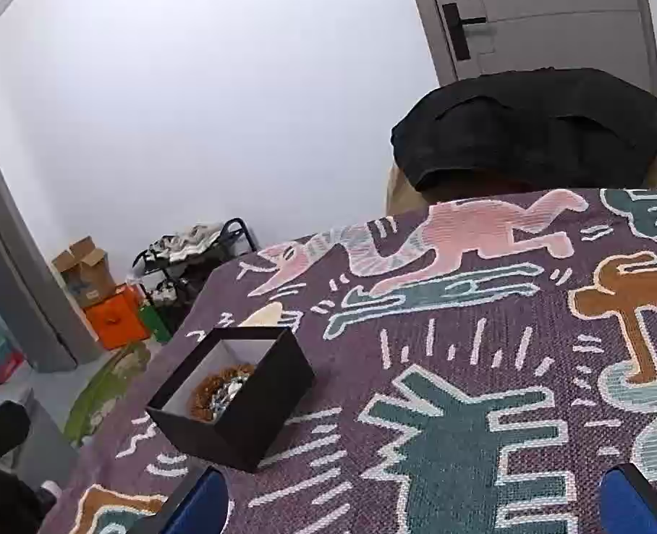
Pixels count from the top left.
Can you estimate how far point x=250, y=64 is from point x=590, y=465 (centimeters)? 189.5 cm
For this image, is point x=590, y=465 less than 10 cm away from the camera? No
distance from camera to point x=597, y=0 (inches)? 48.8 in
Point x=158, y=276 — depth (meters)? 2.238 m
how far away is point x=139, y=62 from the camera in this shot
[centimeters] 184.4 cm
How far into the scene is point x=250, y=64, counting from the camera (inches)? 69.0 in
